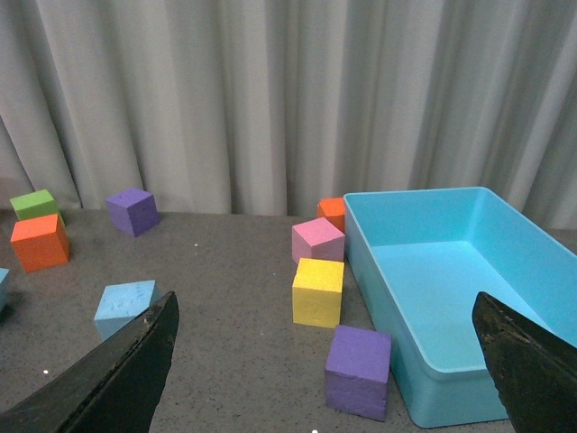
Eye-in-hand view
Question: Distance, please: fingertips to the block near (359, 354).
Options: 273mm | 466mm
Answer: 273mm

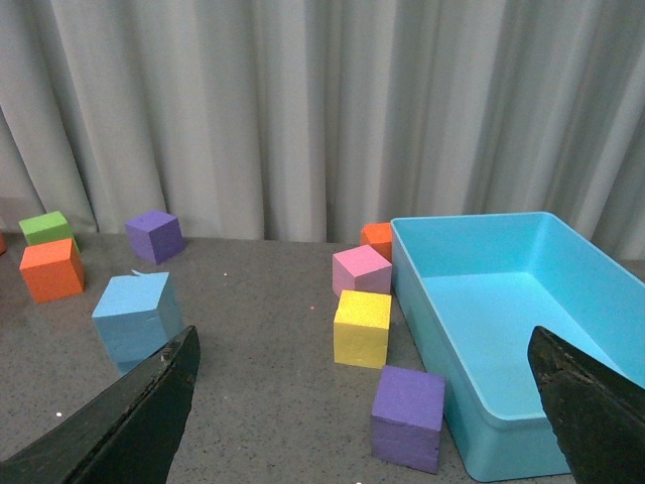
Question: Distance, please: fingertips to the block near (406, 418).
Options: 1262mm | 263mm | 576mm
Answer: 263mm

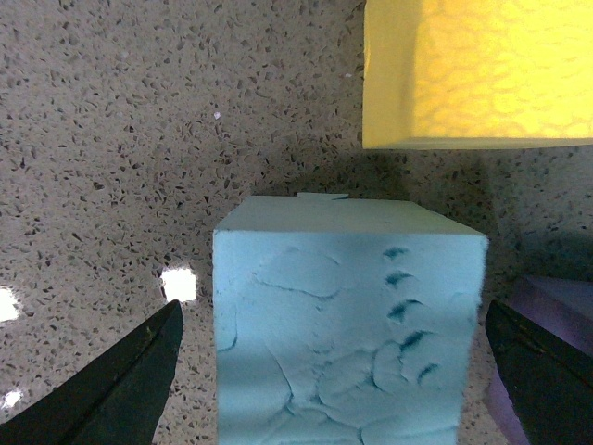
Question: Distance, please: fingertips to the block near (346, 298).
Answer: 26mm

